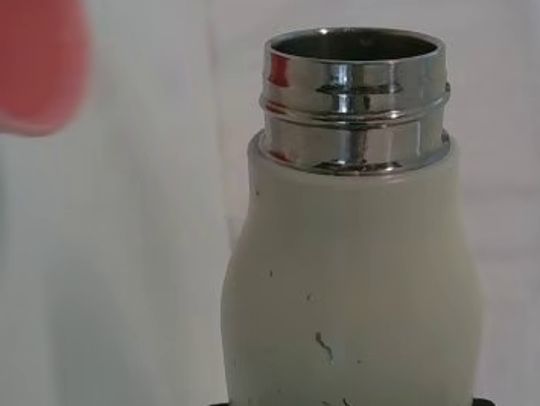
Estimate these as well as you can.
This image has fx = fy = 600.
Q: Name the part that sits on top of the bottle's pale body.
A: A shiny metal threaded neck.
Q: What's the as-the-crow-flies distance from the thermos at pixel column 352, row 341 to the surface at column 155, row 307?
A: Approximately 10.4 in.
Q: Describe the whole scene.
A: An open, pale bottle with a shiny metal neck stands in front of a blurry whitish background. Its body has several small dark chips or scratches. A blurry, rounded reddish-pink object is at the upper left, and small black parts show at the bottom edge on either side of the bottle.
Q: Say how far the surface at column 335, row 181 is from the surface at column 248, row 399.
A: Approximately 2.4 in.
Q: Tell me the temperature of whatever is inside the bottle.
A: Can't tell from the photo.
